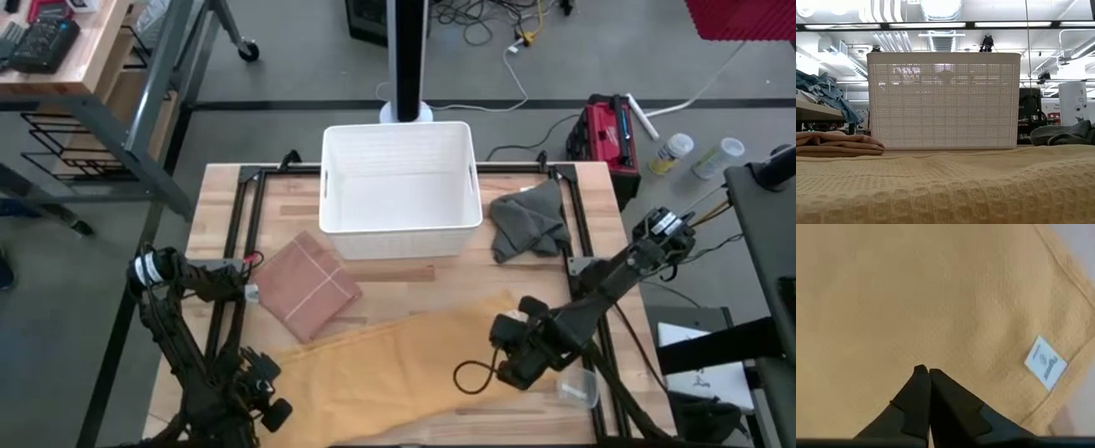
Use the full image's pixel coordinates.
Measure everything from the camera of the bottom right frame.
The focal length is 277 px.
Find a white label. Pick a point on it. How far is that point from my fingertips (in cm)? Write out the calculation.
Where the fingertips would meet: at (936, 383), depth ≈ 10.9 cm
White label: at (1045, 363), depth ≈ 19.7 cm
Forward = object depth − fingertip depth = 19.7 − 10.9 = 8.8 cm
Right of the fingertips ≈ 8.7 cm
Down from the fingertips ≈ 0.1 cm
Straight-line distance = √(forward² + right² + down²) = √(8.8² + 8.7² + 0.1²) = 12.4 cm
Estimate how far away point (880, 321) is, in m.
0.186
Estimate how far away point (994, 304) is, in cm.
19.1
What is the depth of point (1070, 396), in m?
0.201
